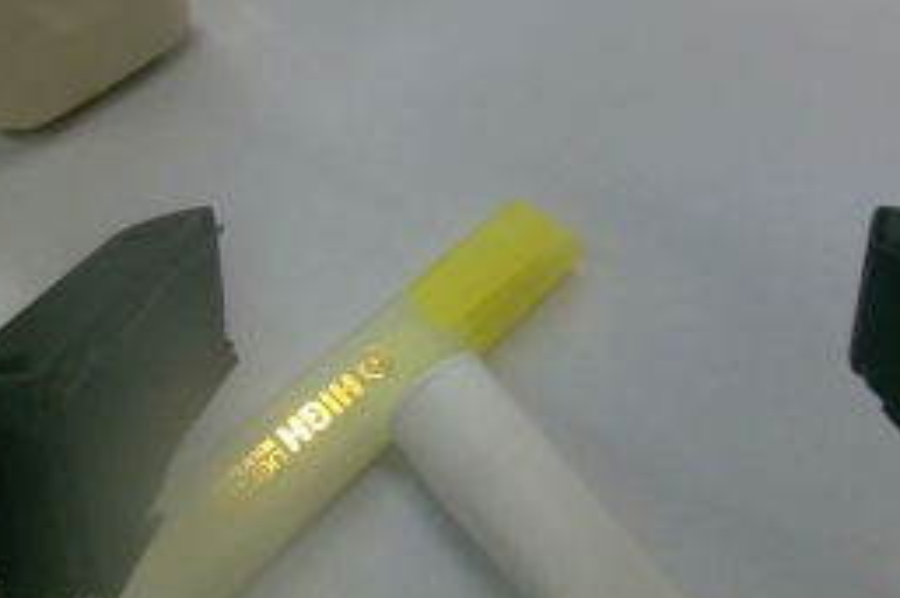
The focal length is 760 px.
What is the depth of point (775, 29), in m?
0.255
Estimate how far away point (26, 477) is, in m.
0.062
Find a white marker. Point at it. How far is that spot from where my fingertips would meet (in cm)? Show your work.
Where the fingertips would meet: at (531, 235), depth: about 11.2 cm
White marker: at (537, 498), depth: about 13.8 cm
Ahead = object depth - fingertip depth = 13.8 - 11.2 = 2.6 cm
Right of the fingertips: about 0.3 cm
Down from the fingertips: about 4.9 cm
Total distance = sqrt(ahead^2 + right^2 + down^2) = sqrt(2.6^2 + 0.3^2 + 4.9^2) = 5.6 cm
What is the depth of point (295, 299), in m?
0.194
